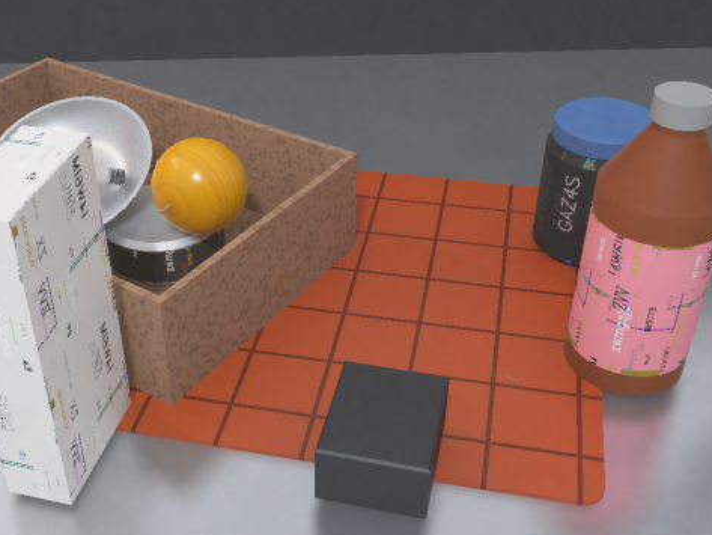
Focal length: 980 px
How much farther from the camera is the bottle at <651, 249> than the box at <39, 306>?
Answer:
92 mm
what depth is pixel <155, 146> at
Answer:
758 mm
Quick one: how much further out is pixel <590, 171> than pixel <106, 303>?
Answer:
130 mm
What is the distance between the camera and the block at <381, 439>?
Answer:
495 mm
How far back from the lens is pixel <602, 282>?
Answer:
552 mm
